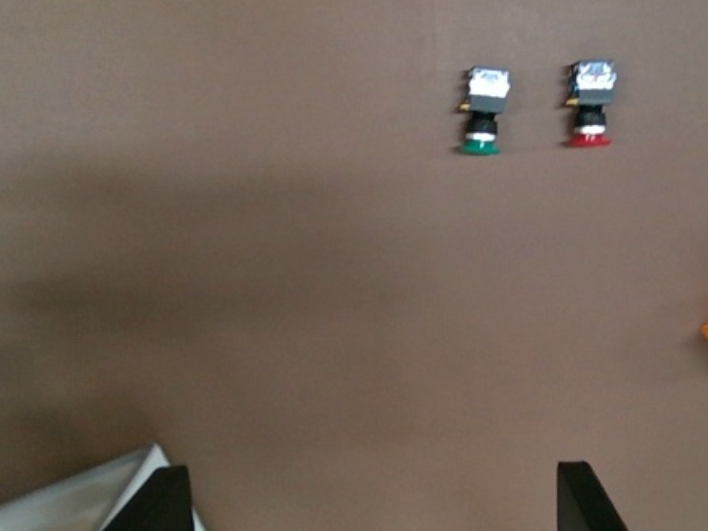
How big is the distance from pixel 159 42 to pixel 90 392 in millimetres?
363

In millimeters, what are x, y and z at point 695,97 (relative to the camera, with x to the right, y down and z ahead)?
(333, -164, 569)

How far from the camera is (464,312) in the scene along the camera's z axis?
636mm

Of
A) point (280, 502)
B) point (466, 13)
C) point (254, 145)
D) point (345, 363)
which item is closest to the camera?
point (466, 13)

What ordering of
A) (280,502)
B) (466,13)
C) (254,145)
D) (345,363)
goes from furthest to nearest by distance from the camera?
1. (280,502)
2. (345,363)
3. (254,145)
4. (466,13)

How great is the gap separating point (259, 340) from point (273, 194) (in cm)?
15.3

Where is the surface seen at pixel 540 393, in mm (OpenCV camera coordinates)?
(200, 138, 655)

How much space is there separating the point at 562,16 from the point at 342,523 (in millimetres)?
580

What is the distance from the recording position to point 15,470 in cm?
70.6

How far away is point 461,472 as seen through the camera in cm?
68.2

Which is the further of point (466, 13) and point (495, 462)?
point (495, 462)

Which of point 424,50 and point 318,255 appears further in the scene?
point 318,255

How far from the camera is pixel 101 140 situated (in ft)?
2.010

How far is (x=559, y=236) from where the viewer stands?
611 millimetres

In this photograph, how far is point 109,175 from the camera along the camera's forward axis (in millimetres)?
621

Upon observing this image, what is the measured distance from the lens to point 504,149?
1.946 ft

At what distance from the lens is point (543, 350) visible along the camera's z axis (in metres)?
0.642

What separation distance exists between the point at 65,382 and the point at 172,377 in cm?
11.1

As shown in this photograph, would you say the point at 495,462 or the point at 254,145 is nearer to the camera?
the point at 254,145

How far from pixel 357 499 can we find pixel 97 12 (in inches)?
21.95

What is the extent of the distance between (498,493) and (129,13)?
618 mm

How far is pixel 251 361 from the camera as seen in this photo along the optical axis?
0.661 metres

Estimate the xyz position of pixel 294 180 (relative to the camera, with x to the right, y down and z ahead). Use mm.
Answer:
(-56, -83, 612)
